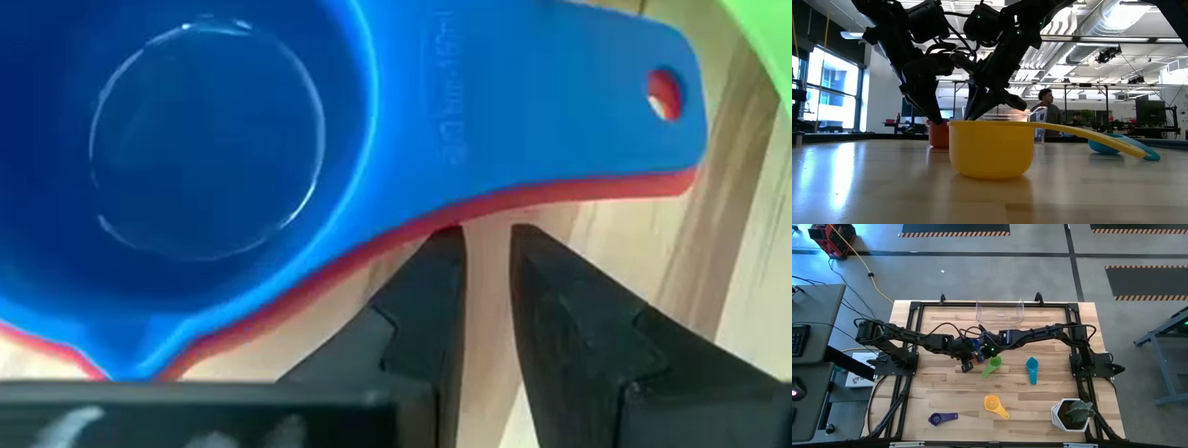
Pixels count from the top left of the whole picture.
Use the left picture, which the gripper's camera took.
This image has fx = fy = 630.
Are my finger tips less than 4 cm off from the red cup at pixel column 584, row 189? (yes/no)
yes
Is the blue plastic measuring cup at pixel column 199, row 112 on the gripper's line, within 4 cm? (yes/no)
no
What's the approach distance from the fingertips to the blue plastic measuring cup at pixel column 199, row 112, in cm?
3.1
